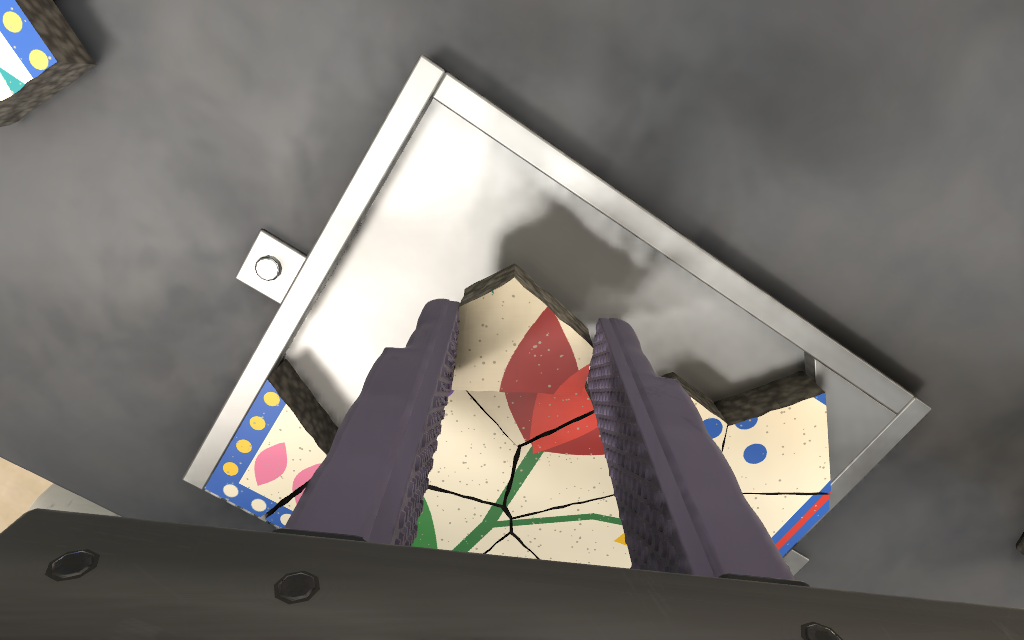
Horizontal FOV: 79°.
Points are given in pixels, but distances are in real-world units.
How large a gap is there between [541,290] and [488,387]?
0.04 meters

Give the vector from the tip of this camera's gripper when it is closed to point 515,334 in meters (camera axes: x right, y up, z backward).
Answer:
(-0.003, 0.003, 0.006)

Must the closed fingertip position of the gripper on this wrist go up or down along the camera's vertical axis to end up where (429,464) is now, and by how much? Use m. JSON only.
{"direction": "down", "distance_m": 0.025}

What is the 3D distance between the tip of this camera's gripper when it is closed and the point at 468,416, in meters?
0.05

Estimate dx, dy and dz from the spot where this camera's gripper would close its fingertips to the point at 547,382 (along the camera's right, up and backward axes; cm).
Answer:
(0.7, -1.3, 0.0)

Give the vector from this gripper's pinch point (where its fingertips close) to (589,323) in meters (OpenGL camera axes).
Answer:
(0.027, 0.006, -0.044)

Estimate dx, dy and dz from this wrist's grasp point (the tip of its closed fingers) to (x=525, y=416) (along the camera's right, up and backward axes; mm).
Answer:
(1, -30, -34)

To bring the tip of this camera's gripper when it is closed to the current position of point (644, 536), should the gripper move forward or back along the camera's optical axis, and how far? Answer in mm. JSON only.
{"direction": "back", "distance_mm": 87}

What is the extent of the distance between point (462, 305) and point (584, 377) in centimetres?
4.7

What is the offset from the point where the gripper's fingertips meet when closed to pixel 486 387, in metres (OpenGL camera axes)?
(-0.013, -0.015, -0.001)

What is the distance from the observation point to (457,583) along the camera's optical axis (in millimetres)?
71

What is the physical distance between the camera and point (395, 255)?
243 millimetres

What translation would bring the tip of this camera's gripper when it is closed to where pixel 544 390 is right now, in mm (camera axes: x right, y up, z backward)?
(6, -16, -1)

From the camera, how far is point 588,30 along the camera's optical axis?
22.1 cm

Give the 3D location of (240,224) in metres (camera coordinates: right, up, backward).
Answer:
(-0.106, 0.037, -0.245)

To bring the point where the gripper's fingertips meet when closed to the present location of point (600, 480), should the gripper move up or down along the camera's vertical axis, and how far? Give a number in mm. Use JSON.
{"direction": "down", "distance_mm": 57}

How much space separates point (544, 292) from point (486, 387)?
38 mm

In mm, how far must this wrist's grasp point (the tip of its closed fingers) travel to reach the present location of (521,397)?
38

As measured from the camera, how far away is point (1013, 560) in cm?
29.6

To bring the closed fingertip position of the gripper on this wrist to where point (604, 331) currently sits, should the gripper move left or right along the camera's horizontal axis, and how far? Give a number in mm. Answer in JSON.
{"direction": "right", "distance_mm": 24}
